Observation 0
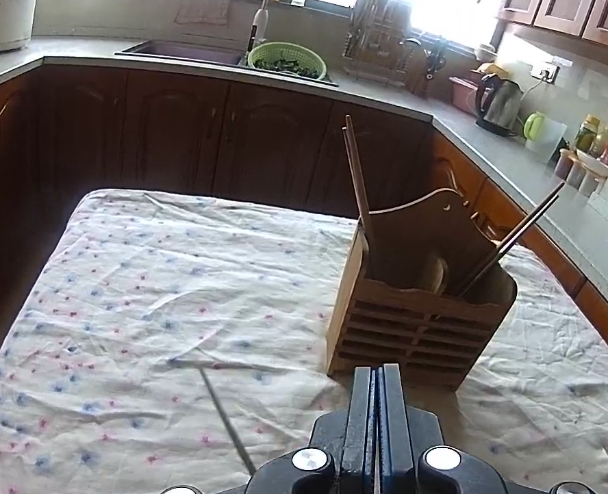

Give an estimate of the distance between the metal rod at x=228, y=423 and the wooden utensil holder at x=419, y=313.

0.19 meters

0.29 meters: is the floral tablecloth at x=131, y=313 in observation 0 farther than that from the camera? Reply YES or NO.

YES

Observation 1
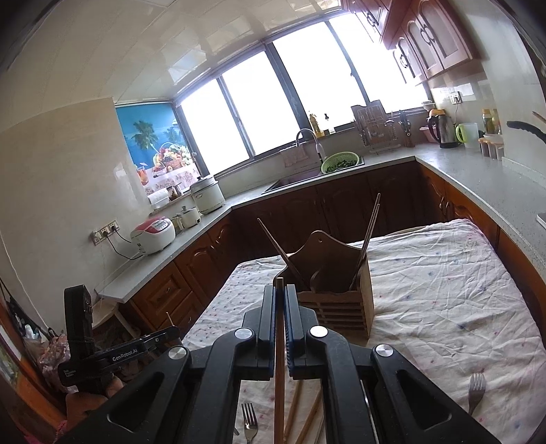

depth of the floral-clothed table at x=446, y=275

0.33 meters

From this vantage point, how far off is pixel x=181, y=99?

2.20 meters

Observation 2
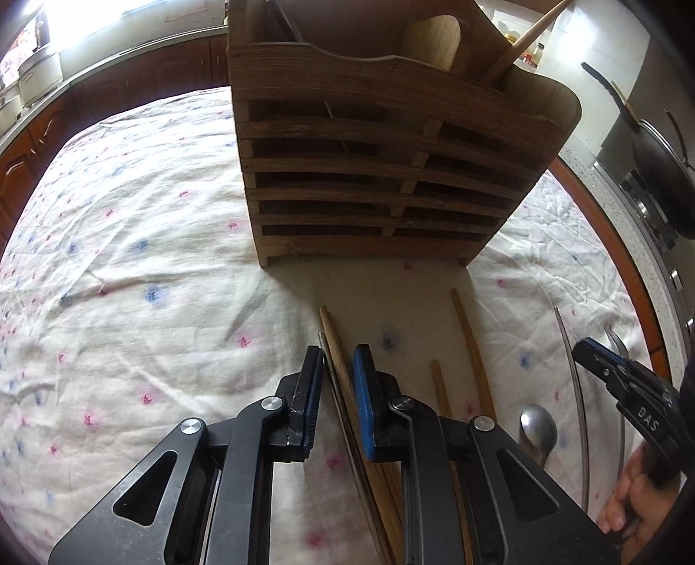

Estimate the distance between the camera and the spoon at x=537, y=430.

0.11 meters

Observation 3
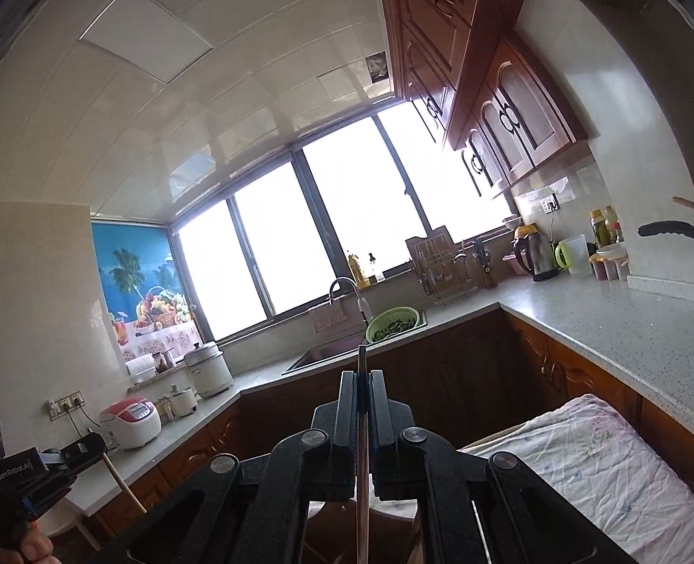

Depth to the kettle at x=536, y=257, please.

1.17 meters

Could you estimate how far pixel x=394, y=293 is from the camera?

1.81 meters

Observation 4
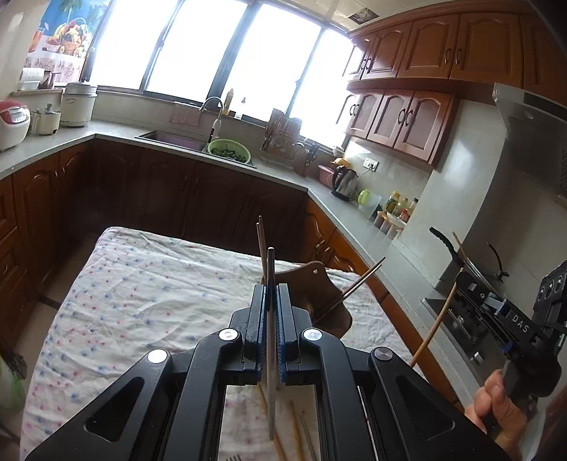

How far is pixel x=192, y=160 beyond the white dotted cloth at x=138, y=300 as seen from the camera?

0.87 meters

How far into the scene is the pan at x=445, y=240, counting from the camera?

0.70 meters

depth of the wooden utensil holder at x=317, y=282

0.36 meters

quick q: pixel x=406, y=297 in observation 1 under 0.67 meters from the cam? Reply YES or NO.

YES

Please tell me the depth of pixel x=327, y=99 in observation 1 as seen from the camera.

1.77 meters

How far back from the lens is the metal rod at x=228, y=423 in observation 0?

0.32 meters

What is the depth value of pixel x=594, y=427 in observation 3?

0.30 meters

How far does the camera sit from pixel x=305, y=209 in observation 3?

2.15 meters

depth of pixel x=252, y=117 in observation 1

2.11 meters

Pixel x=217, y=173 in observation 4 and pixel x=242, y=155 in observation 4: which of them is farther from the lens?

pixel x=242, y=155 in observation 4

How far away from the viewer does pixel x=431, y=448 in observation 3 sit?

0.07 meters

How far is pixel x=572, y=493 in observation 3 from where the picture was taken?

0.22 meters

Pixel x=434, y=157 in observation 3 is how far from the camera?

1.92 meters

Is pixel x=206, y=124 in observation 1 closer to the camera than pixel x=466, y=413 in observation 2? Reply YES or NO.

NO

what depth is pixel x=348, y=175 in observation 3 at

2.07 meters

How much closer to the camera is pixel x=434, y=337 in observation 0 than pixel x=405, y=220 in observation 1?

0.89 meters

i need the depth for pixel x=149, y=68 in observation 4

1.37 meters

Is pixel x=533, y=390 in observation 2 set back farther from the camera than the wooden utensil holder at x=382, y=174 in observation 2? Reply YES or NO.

YES

